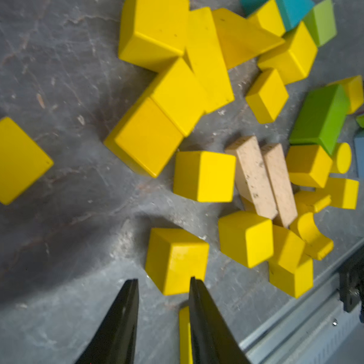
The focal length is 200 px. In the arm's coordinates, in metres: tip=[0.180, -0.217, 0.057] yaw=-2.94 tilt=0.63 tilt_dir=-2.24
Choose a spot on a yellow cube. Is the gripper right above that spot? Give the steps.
Yellow cube: at (176, 259)
Where the gripper would land: (128, 253)
Error right in the picture ≈ 0.019 m
Error up in the picture ≈ 0.003 m
Picture right, in the arm's axes = (cos(yaw), sin(yaw)) = (cos(-2.94), sin(-2.94)) = (-0.980, -0.200)
Picture up, in the arm's axes = (-sin(yaw), cos(yaw)) = (0.200, -0.980)
Move = error right * picture right + error up * picture up = 0.019 * (-0.980, -0.200) + 0.003 * (0.200, -0.980) = (-0.018, -0.007) m
Goal = tip + move = (0.180, -0.217) + (-0.018, -0.007) = (0.162, -0.224) m
Distance to move = sqrt((-0.018)^2 + (-0.007)^2) = 0.019 m
Lined up (within 0.02 m)? 0.019 < 0.02, so yes
